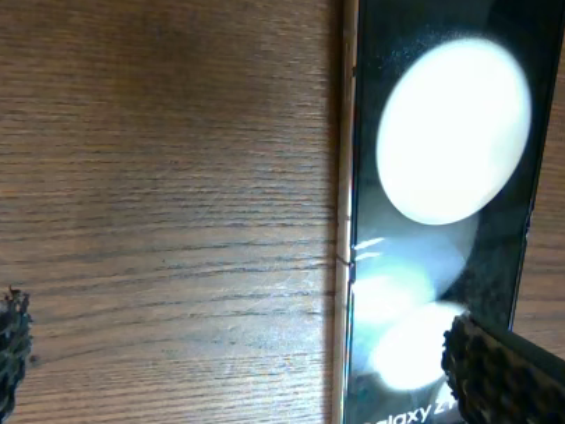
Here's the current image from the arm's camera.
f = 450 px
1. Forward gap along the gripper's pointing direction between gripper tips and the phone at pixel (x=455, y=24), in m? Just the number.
0.060
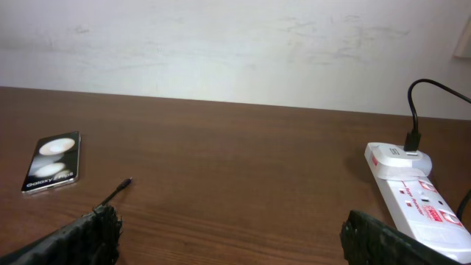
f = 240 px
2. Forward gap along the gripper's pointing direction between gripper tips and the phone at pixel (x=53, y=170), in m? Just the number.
0.250
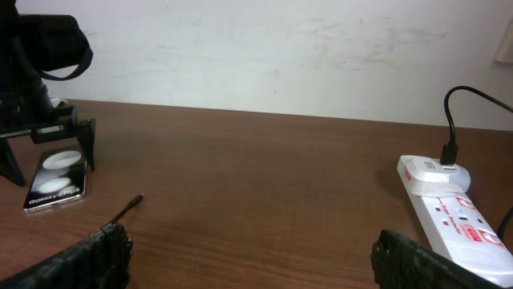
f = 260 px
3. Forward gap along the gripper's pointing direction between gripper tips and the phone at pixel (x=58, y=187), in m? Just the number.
0.246
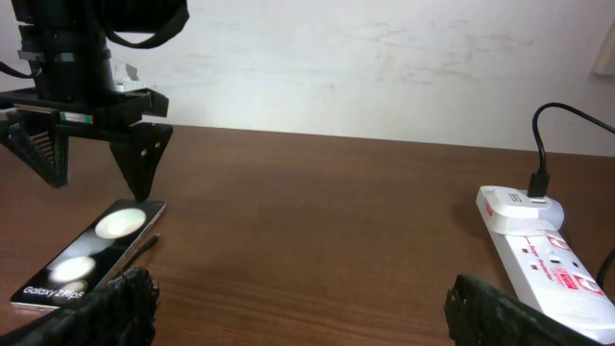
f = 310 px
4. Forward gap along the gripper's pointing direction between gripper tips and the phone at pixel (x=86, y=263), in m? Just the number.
0.182
